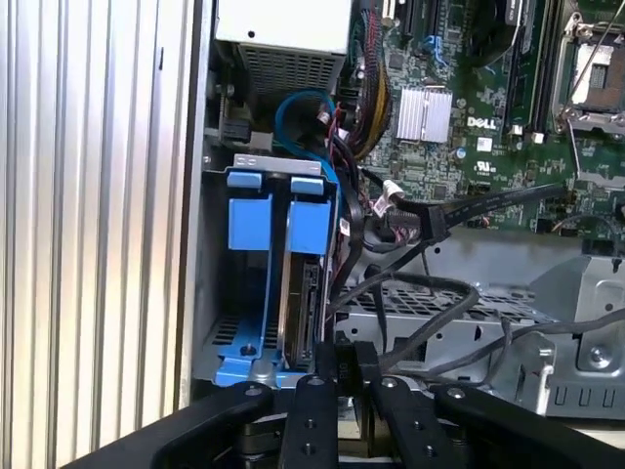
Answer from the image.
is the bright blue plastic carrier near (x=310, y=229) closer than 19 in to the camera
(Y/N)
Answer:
Y
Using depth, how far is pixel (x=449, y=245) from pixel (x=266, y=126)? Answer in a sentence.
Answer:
My estimate is 8.0 in.
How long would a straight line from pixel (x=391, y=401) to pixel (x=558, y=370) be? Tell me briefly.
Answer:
About 9.3 in apart.
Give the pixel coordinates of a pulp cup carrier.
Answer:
No pulp cup carrier in view, so I can't say.
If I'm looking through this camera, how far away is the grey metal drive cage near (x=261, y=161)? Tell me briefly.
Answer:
Estimated at 7.6 in.
